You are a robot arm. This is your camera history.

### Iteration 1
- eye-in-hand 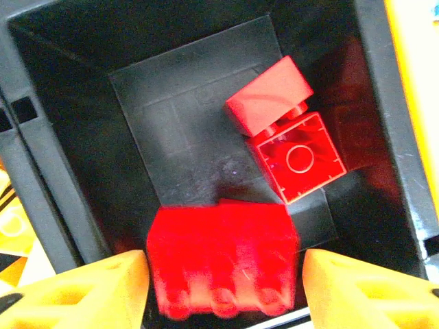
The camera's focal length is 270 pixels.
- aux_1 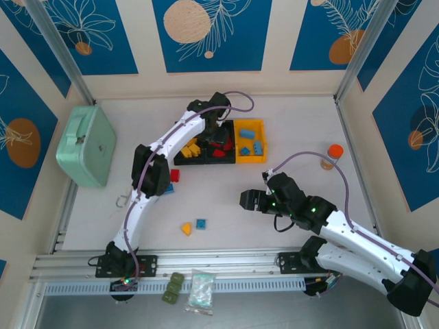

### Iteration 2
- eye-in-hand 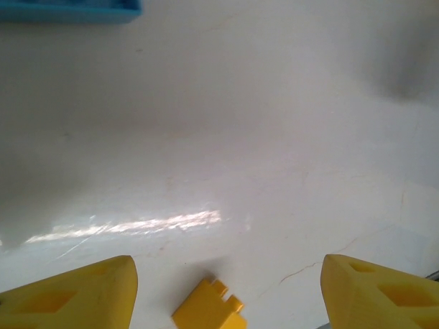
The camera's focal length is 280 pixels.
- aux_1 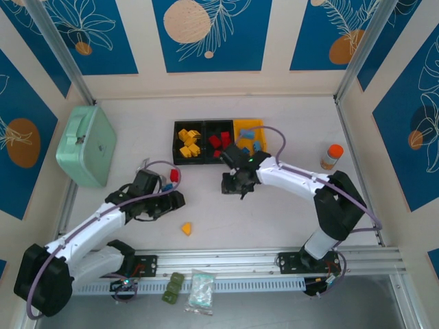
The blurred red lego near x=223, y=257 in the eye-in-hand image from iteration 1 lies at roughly 8.0 cm from the camera.
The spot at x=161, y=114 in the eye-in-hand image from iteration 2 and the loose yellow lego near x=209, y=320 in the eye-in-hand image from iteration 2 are 10.9 cm apart.
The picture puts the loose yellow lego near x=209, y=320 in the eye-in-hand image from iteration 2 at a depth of 14.8 cm.
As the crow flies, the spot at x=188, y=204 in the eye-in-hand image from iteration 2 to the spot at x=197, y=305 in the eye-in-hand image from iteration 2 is 5.9 cm.
